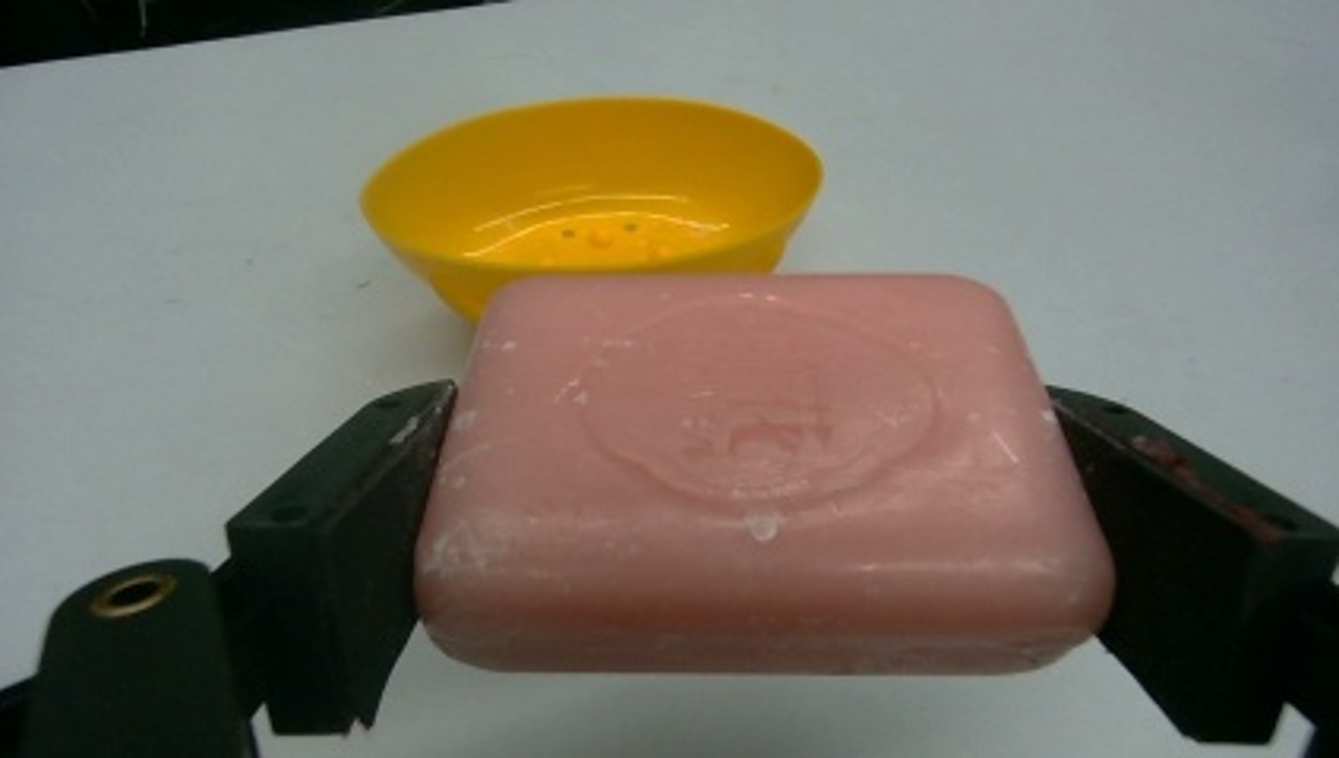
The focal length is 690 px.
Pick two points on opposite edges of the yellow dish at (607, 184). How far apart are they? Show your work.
Physical size ≈ 12.5 cm
Edges: (381, 234), (817, 159)
Size in pixels = √((817 − 381)² + (234 − 159)²) = 442 px
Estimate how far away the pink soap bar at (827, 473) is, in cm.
7.8
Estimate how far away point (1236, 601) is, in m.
0.062
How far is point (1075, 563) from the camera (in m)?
0.070
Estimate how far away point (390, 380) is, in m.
0.215
